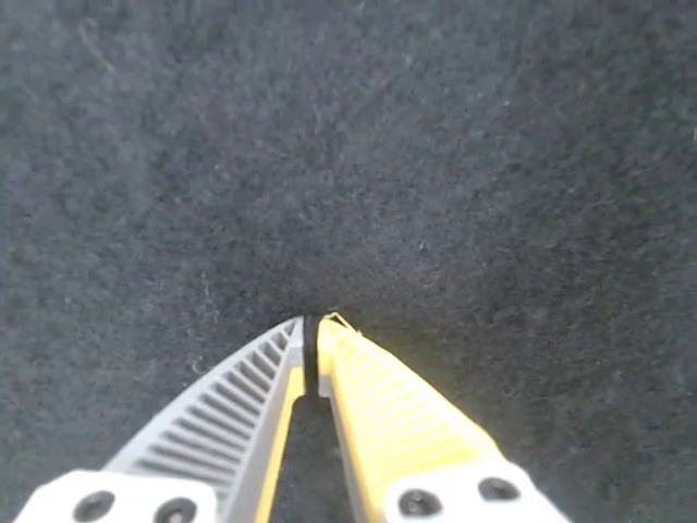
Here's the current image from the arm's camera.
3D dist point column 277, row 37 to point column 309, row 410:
9 centimetres
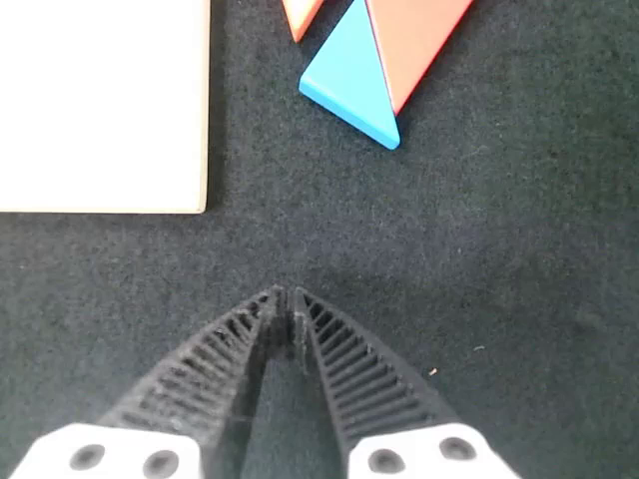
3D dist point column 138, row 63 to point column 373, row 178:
8 centimetres
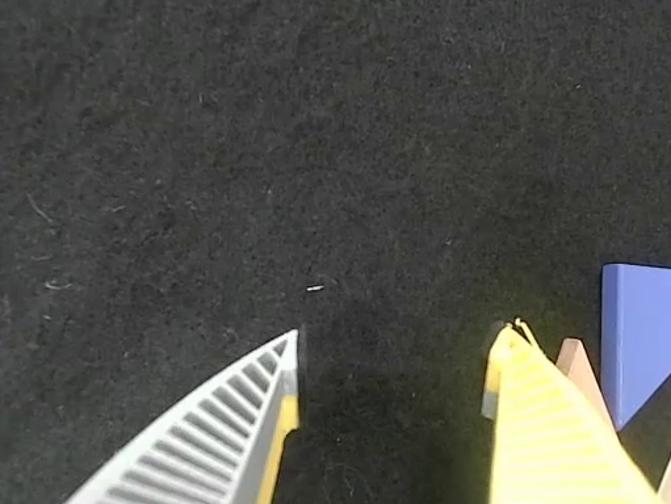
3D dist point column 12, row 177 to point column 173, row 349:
6 centimetres
